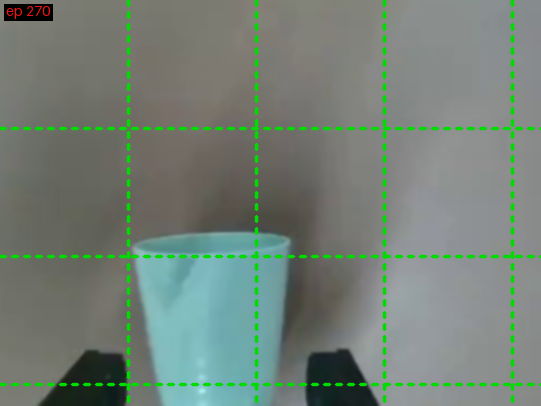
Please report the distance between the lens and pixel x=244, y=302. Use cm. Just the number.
17.8
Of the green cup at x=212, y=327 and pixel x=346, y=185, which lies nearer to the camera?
green cup at x=212, y=327
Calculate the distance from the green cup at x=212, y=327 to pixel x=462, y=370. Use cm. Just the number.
13.9
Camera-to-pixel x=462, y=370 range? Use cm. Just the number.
22.4
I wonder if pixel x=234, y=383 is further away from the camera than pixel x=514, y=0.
no
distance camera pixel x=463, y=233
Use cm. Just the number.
23.0
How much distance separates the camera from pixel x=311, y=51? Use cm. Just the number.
24.5
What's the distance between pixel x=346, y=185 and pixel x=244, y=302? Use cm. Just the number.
9.4
